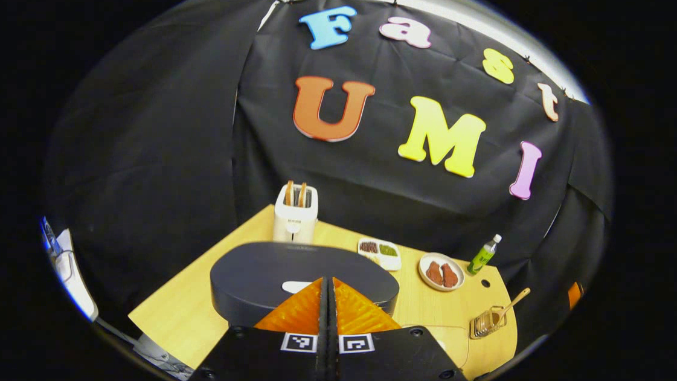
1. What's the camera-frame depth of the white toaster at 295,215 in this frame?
It's about 46.3 cm away.
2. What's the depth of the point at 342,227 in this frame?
It's about 81.4 cm away.
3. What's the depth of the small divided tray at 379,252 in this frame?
It's about 60.2 cm away.
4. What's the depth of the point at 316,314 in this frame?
It's about 8.7 cm away.
